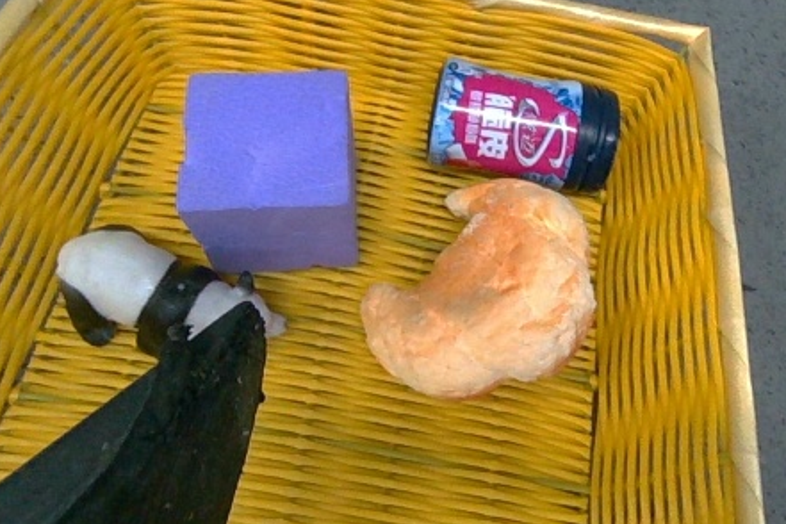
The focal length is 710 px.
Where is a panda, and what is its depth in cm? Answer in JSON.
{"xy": [120, 280], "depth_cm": 23.9}
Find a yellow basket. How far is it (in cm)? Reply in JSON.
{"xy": [594, 489], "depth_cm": 26.8}
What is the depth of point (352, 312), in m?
0.290
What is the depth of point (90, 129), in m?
0.295
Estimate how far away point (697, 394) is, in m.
0.248
